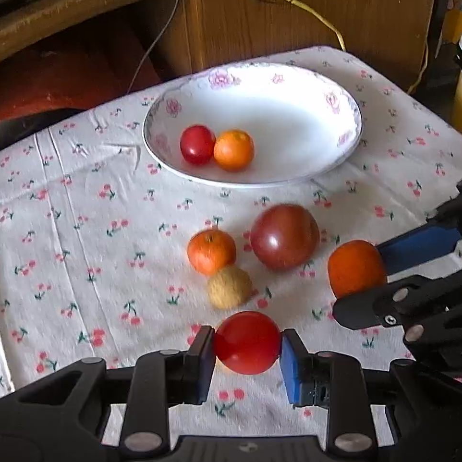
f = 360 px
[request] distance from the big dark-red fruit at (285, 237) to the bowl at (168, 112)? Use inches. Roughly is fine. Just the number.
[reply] 7
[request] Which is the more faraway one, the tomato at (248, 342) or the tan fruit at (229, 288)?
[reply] tan fruit
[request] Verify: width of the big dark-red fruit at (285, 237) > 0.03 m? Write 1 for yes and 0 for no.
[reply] 1
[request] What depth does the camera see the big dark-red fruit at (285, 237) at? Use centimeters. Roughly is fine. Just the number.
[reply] 21
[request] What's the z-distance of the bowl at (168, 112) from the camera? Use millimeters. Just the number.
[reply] 305
